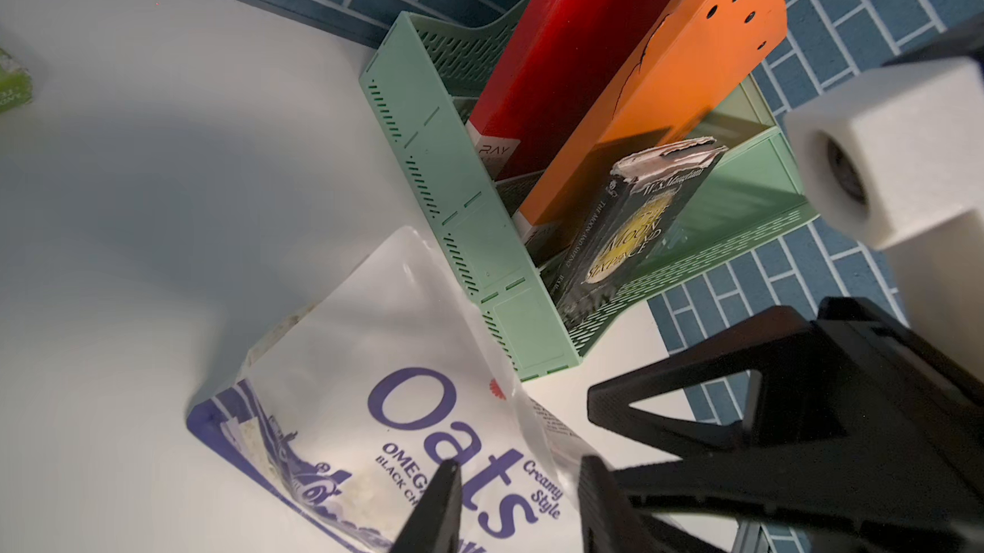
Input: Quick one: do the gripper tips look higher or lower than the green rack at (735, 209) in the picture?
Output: lower
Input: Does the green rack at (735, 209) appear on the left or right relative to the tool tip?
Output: right
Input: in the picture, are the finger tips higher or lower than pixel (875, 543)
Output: higher
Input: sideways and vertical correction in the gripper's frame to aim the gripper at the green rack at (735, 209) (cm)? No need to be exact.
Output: 25 to the right, 8 down
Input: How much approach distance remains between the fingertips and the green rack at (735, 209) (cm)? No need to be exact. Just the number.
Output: 35
